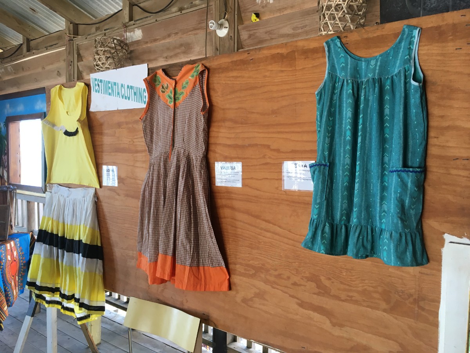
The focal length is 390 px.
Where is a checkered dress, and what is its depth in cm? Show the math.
Position in the image: (178, 186)
Edges: (174, 77), (182, 288)
Span in the image = √((182 − 174)² + (288 − 77)²) = 211 px
Physical span ≈ 95.6 cm
Distance from the camera = focal length × physical span ÷ span in the image = 390 × 95.6 ÷ 211 = 176.7 cm
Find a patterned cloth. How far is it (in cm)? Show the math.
Position in the image: (369, 155)
Edges: (366, 257), (405, 25)
Span in the image = √((405 − 366)² + (257 − 25)²) = 235 px
Physical span ≈ 82.4 cm
Distance from the camera = focal length × physical span ÷ span in the image = 390 × 82.4 ÷ 235 = 136.7 cm
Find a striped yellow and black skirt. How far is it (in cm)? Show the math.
Position in the image: (69, 255)
Edges: (67, 188), (79, 323)
Span in the image = √((79 − 67)² + (323 − 188)²) = 136 px
Physical span ≈ 76.3 cm
Distance from the camera = focal length × physical span ÷ span in the image = 390 × 76.3 ÷ 136 = 218.8 cm
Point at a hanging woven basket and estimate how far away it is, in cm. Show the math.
Position in the image: (109, 53)
Edges: (94, 64), (125, 42)
Span in the image = √((125 − 94)² + (64 − 42)²) = 38 px
Physical span ≈ 22.1 cm
Distance from the camera = focal length × physical span ÷ span in the image = 390 × 22.1 ÷ 38 = 226.8 cm
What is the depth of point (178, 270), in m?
1.757
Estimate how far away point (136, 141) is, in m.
2.000
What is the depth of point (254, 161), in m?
1.644
